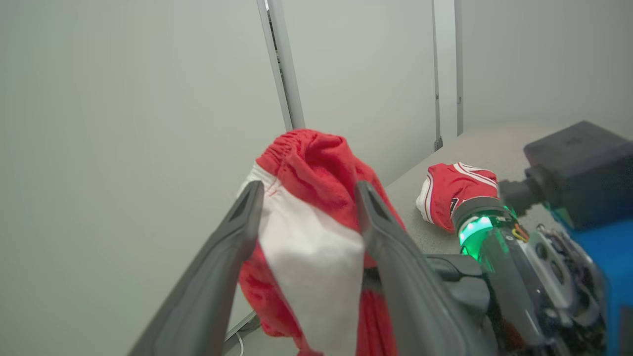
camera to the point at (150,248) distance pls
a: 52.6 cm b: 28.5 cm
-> a
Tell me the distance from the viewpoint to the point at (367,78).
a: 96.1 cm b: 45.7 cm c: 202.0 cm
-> a
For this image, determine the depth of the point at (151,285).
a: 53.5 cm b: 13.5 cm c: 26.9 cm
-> a
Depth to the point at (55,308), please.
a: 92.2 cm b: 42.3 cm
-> b
